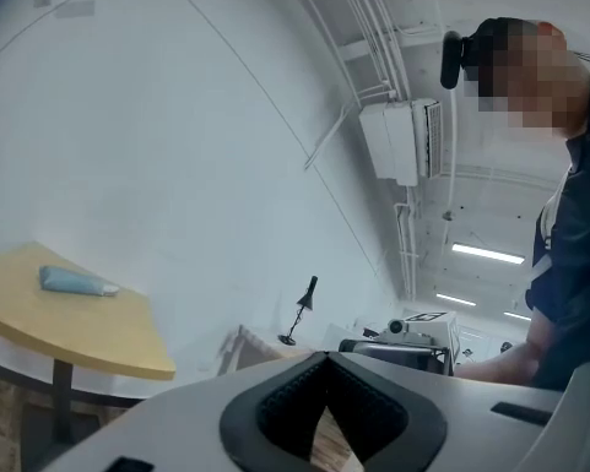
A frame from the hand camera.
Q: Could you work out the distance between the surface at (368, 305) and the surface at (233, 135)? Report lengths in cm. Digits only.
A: 304
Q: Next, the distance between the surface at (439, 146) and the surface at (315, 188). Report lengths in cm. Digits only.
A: 127
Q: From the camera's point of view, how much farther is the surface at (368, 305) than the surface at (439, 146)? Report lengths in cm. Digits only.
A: 150
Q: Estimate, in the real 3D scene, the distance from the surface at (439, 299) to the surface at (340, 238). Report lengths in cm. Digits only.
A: 483
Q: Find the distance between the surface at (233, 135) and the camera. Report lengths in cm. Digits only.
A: 104
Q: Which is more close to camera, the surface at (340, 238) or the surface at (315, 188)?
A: surface at (315, 188)
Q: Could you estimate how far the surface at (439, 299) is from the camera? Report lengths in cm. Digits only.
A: 431
